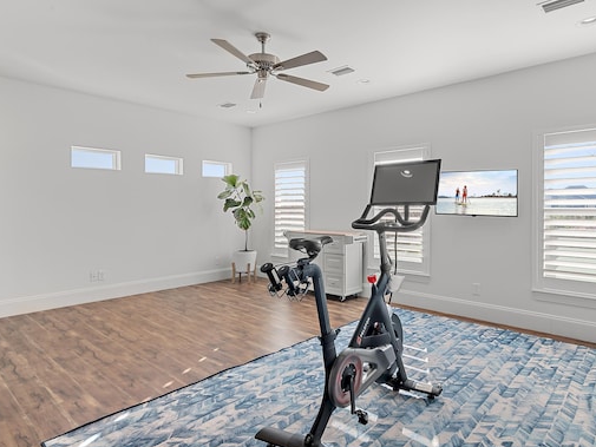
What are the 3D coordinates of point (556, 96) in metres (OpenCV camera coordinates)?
(2.58, -1.27, 3.65)

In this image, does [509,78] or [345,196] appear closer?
[509,78]

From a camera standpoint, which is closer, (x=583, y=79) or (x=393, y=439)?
(x=393, y=439)

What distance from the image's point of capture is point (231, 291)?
6.00m

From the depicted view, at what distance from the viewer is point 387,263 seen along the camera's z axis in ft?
8.36

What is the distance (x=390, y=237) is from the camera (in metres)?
5.01

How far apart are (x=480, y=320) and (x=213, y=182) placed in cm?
479

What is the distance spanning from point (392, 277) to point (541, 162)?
2.38 m

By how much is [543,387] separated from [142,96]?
5.56m

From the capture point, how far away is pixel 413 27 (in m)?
3.13

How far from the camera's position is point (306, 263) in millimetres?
1987

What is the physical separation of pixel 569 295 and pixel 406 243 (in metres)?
1.88

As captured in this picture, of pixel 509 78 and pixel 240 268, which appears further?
pixel 240 268

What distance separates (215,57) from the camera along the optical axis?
12.7 ft

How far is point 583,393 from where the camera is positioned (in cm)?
251

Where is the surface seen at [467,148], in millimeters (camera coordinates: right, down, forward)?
(1978, -879, 4342)

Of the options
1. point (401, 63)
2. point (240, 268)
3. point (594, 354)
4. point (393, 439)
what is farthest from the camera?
point (240, 268)

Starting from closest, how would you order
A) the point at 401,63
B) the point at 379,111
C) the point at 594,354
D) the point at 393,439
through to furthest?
the point at 393,439 < the point at 594,354 < the point at 401,63 < the point at 379,111

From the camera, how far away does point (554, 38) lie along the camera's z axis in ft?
10.4

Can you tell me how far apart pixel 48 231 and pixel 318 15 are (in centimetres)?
428

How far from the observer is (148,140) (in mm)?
6060

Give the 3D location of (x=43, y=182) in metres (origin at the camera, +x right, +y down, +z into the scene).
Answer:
(-3.16, -0.52, 5.11)

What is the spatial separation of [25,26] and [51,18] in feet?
1.19
